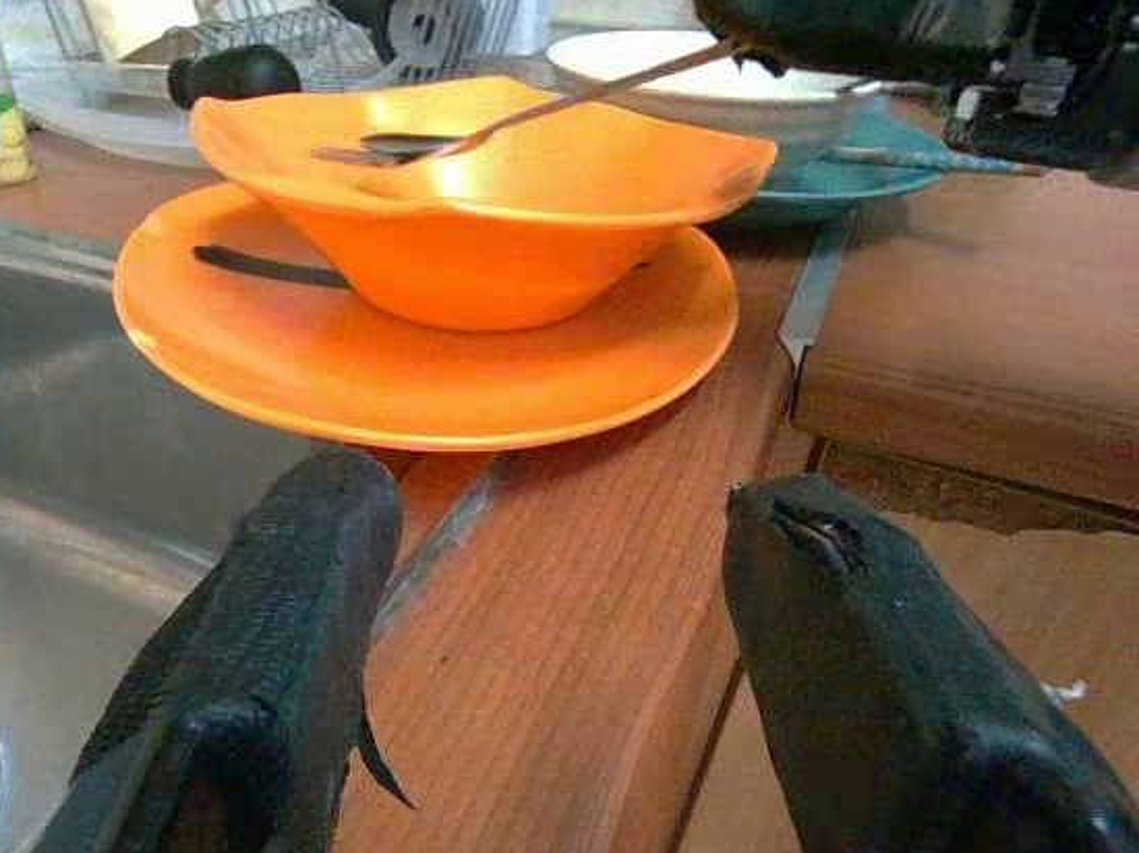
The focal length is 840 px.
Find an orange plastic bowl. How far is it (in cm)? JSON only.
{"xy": [502, 237], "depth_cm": 22.0}
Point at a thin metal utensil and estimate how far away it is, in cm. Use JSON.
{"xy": [386, 148], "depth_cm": 34.7}
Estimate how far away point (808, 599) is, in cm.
7.9
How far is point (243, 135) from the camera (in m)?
0.291
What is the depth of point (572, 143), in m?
0.352
